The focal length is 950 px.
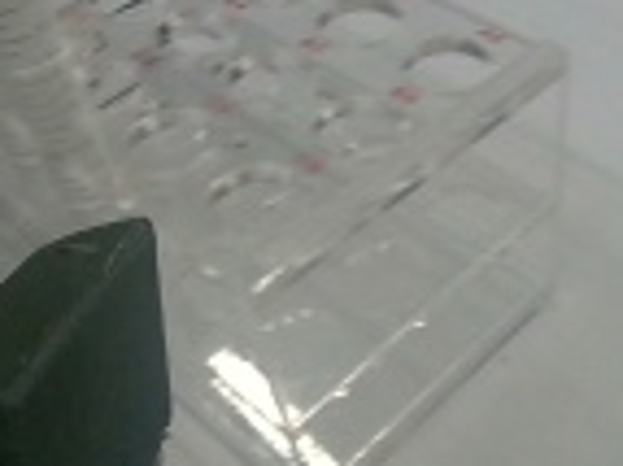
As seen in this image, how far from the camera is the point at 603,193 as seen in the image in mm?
248

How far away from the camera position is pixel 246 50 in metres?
0.194

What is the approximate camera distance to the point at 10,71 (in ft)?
0.650

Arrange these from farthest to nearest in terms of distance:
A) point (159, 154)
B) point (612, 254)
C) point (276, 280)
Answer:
point (612, 254)
point (159, 154)
point (276, 280)

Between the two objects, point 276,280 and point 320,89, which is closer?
point 276,280

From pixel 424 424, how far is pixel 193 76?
8.9 cm

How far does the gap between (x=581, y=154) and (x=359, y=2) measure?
0.091m

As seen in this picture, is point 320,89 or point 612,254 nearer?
point 320,89

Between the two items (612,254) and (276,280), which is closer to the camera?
(276,280)

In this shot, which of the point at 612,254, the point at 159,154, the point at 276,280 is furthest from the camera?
the point at 612,254

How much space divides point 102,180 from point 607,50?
0.590 ft

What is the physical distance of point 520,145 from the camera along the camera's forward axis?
0.265 meters

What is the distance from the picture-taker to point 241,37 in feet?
0.647

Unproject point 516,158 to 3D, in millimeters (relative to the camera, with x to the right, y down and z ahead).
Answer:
(58, -21, 262)

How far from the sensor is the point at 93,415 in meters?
0.082

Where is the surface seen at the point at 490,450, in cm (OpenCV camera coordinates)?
(3.9, 4.7, 20.0)

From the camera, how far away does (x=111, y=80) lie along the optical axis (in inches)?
7.60

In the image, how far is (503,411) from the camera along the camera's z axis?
0.206 meters

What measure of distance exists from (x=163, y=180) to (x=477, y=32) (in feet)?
0.220

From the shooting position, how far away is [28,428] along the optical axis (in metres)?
0.072

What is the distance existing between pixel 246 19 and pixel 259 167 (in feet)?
0.152

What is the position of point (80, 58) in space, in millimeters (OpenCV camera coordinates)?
(-46, -35, 200)
